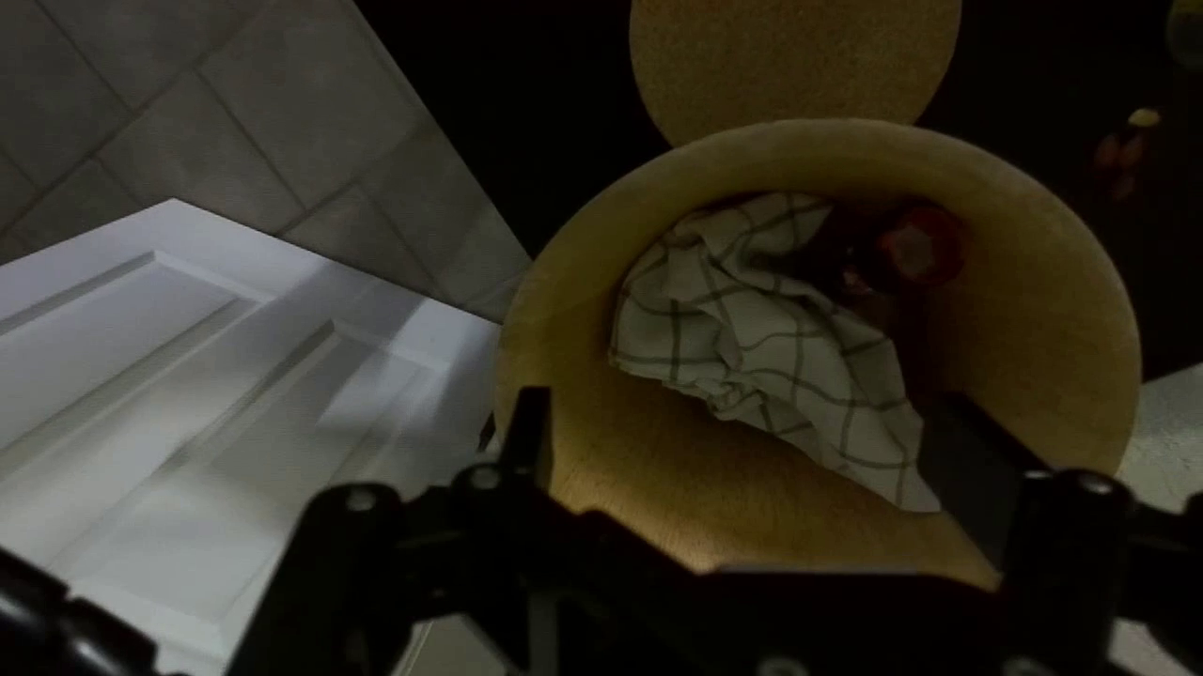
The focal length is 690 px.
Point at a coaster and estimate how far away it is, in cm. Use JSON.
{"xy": [794, 66], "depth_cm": 40.3}
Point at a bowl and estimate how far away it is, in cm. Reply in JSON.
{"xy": [1043, 283], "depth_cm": 31.4}
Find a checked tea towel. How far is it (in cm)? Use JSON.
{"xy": [780, 348], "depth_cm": 38.8}
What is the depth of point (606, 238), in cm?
33.4
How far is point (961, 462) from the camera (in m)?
0.143
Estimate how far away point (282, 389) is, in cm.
99.7
